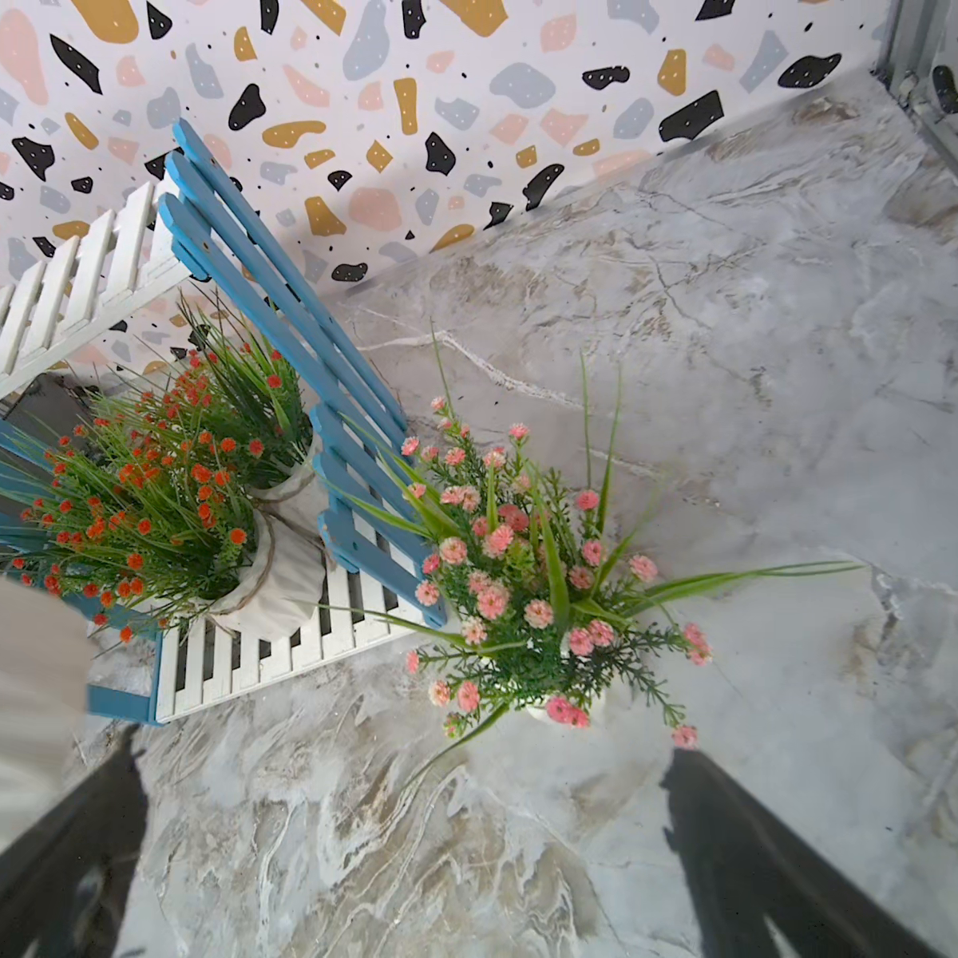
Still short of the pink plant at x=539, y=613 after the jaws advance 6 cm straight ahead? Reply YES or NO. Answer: YES
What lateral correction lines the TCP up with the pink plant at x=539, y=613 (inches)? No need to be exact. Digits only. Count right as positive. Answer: +2
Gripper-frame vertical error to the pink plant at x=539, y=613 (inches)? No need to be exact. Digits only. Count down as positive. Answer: +2
